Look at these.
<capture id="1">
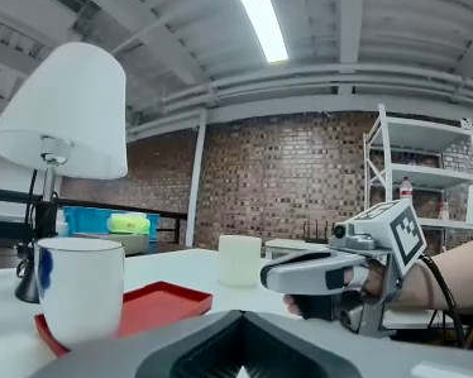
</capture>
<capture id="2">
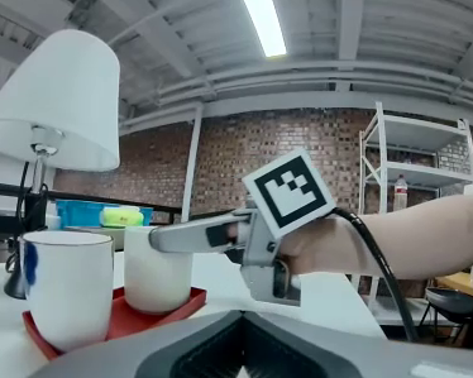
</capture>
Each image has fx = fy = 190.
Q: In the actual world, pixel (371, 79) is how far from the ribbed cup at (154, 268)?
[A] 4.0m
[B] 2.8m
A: B
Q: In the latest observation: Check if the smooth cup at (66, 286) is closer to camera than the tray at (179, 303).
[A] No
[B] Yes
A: B
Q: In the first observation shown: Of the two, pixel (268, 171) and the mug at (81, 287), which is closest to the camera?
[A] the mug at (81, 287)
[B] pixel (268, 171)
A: A
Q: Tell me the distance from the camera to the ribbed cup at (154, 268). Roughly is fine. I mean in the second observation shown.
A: 0.2m.
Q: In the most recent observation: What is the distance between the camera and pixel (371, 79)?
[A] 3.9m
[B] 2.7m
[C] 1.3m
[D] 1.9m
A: D
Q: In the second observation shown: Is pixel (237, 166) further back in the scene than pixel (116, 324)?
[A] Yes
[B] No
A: A
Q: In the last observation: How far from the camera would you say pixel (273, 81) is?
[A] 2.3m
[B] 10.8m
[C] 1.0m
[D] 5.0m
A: A
